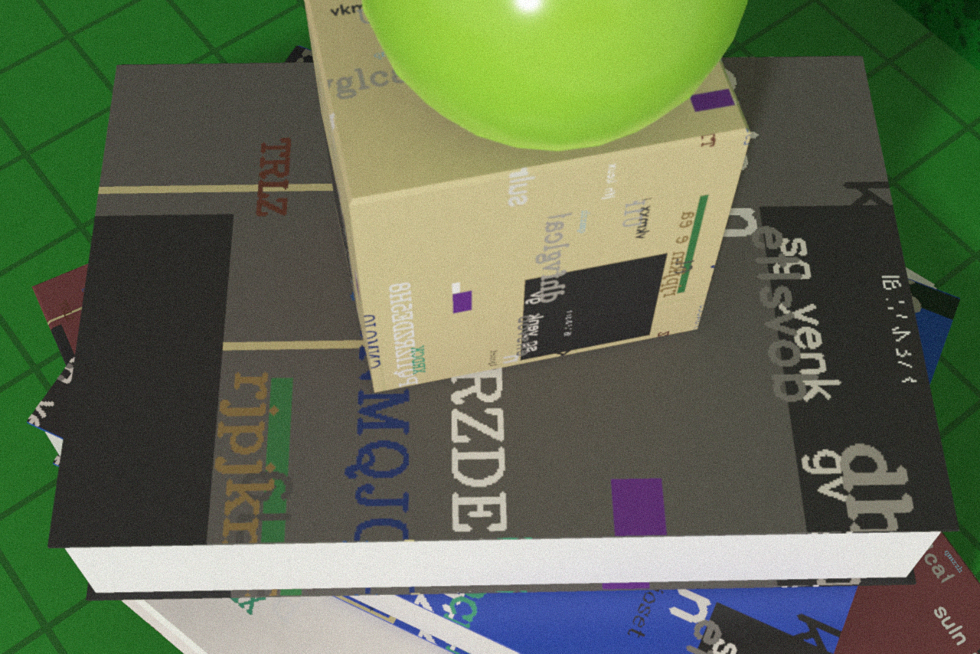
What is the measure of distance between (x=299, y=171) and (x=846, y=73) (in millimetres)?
133

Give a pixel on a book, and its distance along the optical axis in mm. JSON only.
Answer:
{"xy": [499, 465], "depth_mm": 283}

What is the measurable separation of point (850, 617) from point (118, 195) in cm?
21.0

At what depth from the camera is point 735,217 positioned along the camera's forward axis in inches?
12.35

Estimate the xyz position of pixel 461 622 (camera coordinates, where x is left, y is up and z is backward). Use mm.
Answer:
(6, -63, -299)

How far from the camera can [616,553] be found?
0.288 meters

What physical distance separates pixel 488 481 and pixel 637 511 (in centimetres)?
3.0

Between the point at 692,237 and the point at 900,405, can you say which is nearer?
the point at 692,237

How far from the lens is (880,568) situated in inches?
11.78

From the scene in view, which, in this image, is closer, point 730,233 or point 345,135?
point 345,135

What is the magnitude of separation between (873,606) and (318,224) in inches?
6.85

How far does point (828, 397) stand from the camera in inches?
11.46

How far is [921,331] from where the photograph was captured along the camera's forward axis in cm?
33.7

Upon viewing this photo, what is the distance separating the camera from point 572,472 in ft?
0.925

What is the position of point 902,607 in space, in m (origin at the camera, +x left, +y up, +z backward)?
(-0.106, -0.072, -0.359)

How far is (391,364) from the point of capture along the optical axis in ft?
0.922

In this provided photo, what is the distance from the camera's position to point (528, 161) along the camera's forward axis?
0.772 feet

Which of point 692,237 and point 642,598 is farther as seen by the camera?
point 642,598
